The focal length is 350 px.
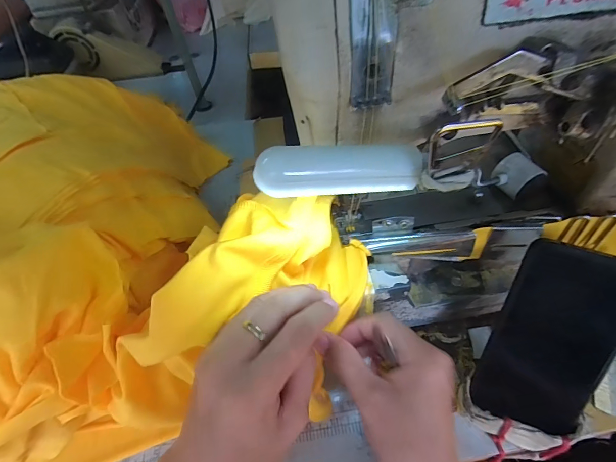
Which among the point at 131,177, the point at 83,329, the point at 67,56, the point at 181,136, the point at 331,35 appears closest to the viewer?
the point at 331,35

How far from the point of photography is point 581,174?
0.286 metres

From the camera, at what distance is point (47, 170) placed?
0.326 m

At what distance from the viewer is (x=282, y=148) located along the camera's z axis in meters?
0.165

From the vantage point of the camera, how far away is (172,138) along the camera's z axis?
0.487 metres

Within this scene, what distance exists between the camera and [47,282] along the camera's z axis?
0.773 ft

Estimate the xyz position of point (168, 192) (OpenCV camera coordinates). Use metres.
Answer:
(-0.147, -0.041, 0.379)

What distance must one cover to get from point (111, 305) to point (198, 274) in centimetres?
10.3

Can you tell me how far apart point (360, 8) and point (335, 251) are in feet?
0.609

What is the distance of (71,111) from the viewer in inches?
17.25

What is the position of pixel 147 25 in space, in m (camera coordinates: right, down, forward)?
(-0.384, -0.494, 0.863)

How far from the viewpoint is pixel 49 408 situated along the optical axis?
0.251 metres

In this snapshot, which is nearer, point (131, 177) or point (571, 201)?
point (571, 201)

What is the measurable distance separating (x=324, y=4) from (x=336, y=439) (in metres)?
0.316

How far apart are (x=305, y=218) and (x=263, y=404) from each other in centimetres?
12.3

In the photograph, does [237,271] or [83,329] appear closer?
[237,271]

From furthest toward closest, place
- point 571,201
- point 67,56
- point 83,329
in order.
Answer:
point 67,56 > point 571,201 > point 83,329

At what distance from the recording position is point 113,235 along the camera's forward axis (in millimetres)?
323

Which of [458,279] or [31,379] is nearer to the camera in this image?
[31,379]

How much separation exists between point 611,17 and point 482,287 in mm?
221

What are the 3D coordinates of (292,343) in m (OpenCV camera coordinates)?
(-0.008, 0.060, 0.188)

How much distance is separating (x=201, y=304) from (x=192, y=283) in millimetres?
14

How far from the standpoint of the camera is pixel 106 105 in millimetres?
479
